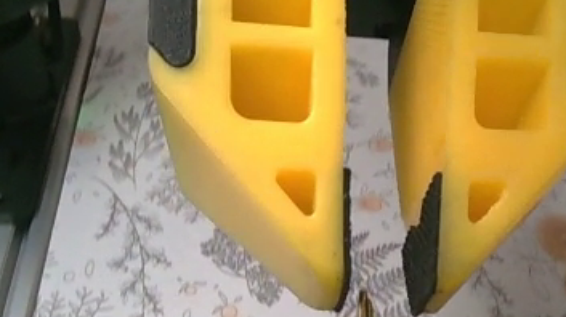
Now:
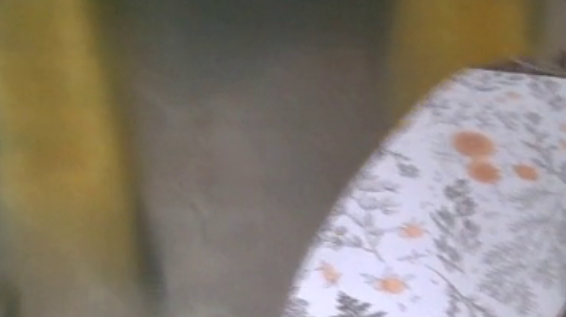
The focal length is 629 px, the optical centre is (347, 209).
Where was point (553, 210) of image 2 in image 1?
hidden
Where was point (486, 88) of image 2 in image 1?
out of view
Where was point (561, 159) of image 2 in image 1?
hidden
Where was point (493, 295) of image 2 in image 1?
hidden
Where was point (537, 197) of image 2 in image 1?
hidden
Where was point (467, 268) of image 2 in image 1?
hidden
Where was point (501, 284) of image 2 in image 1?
hidden
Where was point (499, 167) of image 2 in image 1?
hidden
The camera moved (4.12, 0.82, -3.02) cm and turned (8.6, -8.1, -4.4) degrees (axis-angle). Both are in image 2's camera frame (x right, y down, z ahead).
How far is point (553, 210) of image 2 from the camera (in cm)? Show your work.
In image 1: hidden, so can't triangulate
Depth by eye ≈ 50.9 cm
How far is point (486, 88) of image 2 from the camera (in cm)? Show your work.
In image 1: out of view, so can't triangulate
Depth by eye ≈ 64.9 cm
